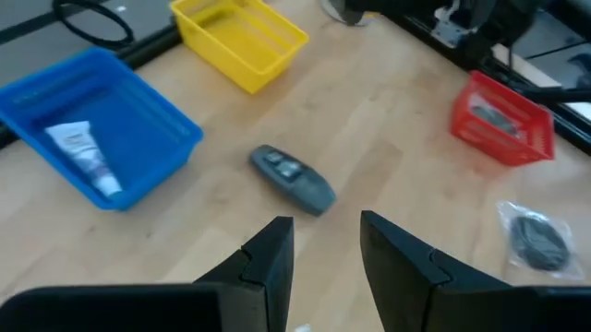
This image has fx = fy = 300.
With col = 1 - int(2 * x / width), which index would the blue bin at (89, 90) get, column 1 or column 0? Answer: column 1
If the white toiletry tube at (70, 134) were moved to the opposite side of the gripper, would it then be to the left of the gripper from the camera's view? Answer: no
